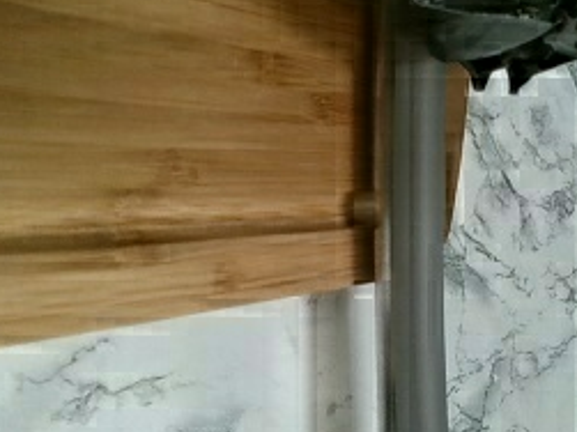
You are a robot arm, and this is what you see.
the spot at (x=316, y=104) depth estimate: 16.3 centimetres
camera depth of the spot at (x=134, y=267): 13.5 centimetres
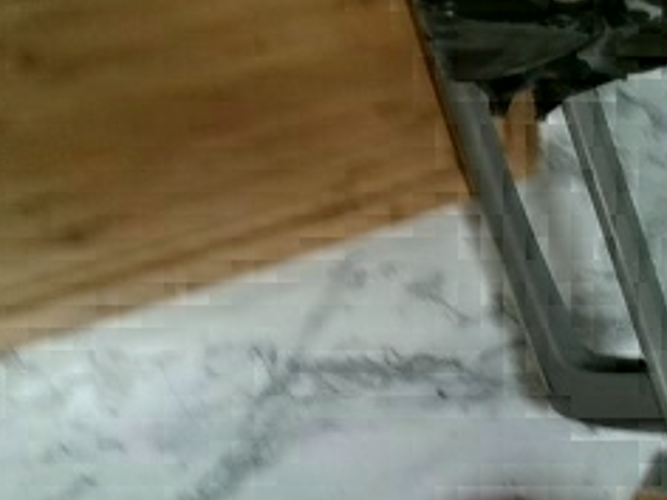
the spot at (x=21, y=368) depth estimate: 35.2 centimetres
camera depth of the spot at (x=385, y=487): 39.0 centimetres
